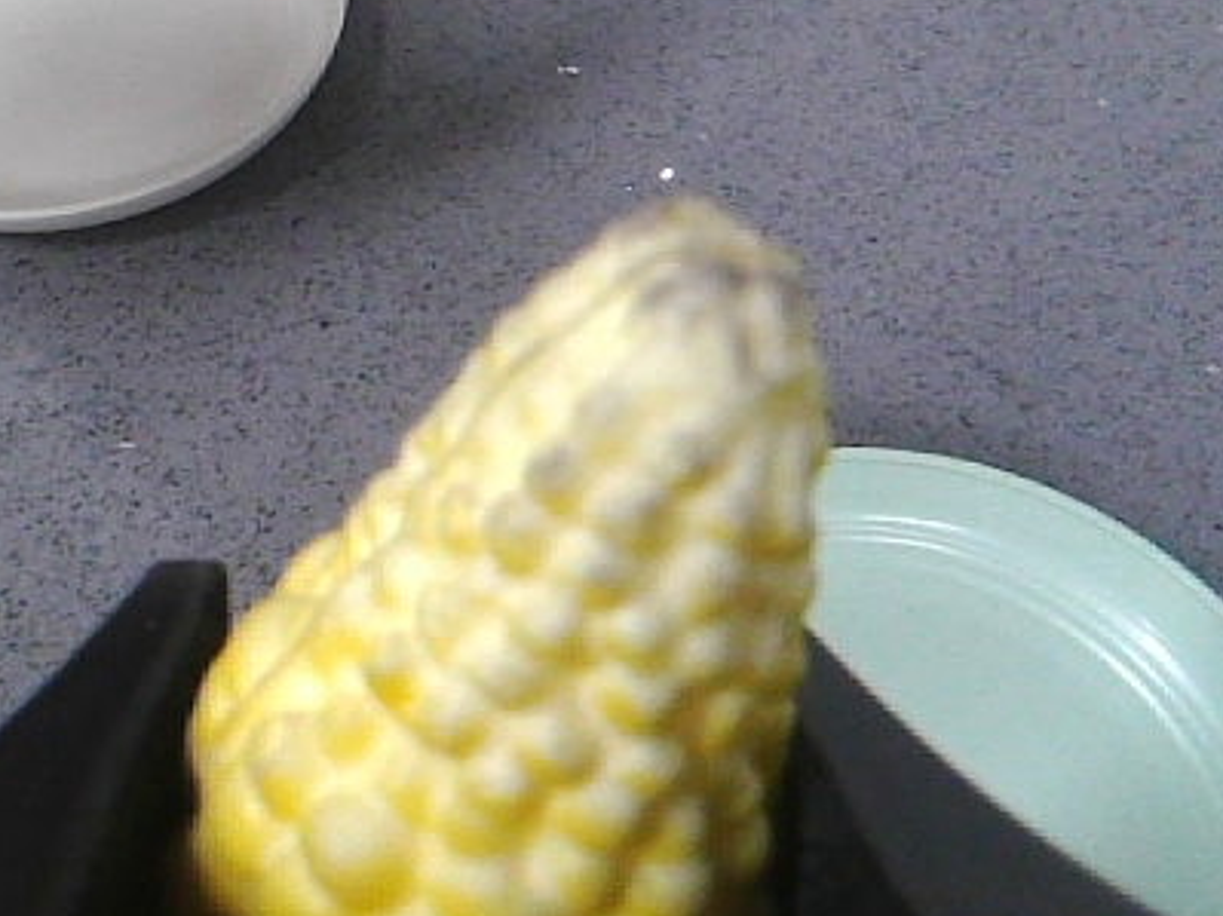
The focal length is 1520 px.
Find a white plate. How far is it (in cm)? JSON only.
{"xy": [53, 29], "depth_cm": 54.2}
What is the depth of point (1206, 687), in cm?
36.8
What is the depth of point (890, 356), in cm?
44.9
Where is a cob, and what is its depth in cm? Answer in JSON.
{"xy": [491, 733], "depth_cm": 7.7}
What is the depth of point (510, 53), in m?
0.535
